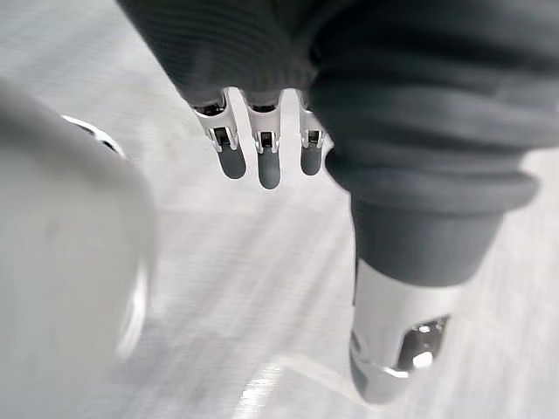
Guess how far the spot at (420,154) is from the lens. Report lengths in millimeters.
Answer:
The spot at (420,154) sits about 46 millimeters away.
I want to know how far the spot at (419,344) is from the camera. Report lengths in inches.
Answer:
Depth: 3.4 inches.
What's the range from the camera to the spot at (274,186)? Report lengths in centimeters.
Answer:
I'd estimate 23.6 centimeters.
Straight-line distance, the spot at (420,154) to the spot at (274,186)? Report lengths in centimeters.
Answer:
About 19.4 centimeters, straight-line.
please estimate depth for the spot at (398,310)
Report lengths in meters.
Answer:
It's roughly 0.068 meters from the lens.
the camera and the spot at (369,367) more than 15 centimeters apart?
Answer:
No
